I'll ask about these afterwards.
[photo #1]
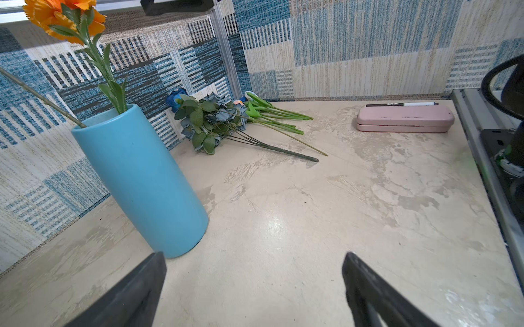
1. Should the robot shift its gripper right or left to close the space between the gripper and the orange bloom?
left
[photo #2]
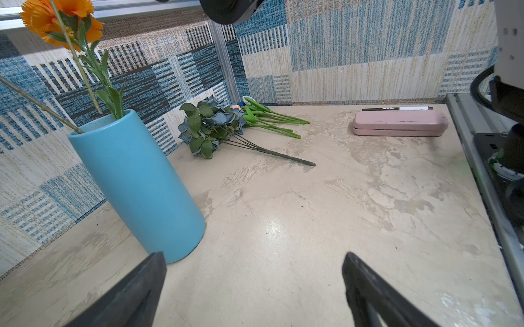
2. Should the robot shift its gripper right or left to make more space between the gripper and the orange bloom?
right
